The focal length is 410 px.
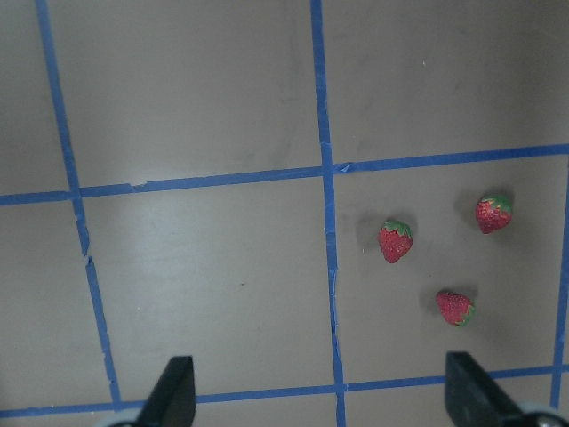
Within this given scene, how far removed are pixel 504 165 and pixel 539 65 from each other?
3.65 inches

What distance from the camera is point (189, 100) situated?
0.377 metres

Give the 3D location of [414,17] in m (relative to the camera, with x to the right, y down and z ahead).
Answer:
(0.113, -0.174, 0.362)

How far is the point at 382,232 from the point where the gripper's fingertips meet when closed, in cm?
24.6

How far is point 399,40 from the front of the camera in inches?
14.43

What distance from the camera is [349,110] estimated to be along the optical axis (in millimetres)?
381

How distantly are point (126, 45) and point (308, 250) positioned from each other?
25.2 cm

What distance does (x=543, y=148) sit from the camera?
0.390 metres

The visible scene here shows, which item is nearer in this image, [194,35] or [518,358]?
[194,35]

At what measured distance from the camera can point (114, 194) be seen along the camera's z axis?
39.7 centimetres

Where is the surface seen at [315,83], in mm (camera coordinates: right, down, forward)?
(27, -119, 375)

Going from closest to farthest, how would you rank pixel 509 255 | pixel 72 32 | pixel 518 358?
1. pixel 72 32
2. pixel 509 255
3. pixel 518 358

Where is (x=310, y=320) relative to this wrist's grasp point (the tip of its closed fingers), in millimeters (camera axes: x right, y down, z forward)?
(14, 52, 270)

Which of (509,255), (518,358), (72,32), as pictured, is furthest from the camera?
(518,358)

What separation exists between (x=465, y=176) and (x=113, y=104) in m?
0.337

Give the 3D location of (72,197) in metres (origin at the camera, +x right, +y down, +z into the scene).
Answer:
(-0.205, -0.016, 0.397)

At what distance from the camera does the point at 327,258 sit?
16.31 inches

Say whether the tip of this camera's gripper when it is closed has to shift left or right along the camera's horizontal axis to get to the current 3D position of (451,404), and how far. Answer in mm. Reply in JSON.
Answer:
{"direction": "right", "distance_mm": 44}

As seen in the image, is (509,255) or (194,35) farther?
(509,255)

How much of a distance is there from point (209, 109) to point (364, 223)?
0.183 metres

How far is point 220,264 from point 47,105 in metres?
0.218

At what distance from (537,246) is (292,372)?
28.2 cm

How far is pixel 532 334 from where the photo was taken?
0.436 meters

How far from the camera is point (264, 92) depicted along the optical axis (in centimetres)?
37.6

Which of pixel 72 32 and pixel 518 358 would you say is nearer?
pixel 72 32

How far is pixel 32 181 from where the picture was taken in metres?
0.393

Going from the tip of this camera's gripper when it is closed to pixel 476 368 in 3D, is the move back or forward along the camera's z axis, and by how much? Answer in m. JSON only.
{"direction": "back", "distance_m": 0.030}
